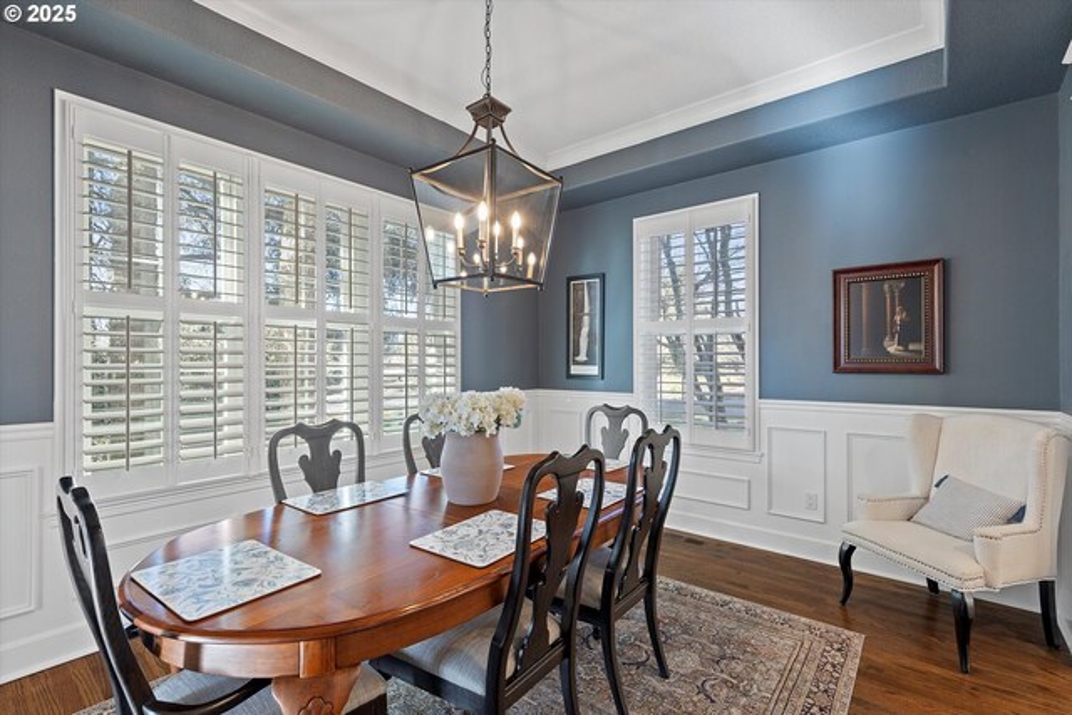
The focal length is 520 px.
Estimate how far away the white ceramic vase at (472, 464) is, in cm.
209.4
